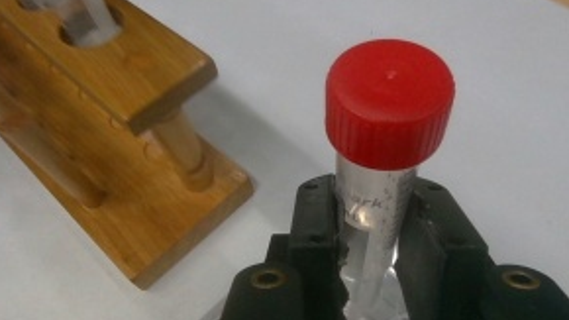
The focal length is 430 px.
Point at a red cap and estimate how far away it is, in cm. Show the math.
Location: (389, 77)
Edges: (390, 40), (390, 169)
Apparent size = 169 - 40 = 129 px
Actual size ≈ 1.8 cm
Depth = focal length · actual size / apparent size = 430 · 1.8 / 129 = 6.0 cm
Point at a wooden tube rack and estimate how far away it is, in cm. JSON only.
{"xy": [53, 87], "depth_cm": 23.1}
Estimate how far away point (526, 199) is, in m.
0.207
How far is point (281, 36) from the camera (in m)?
0.272
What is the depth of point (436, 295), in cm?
7.5
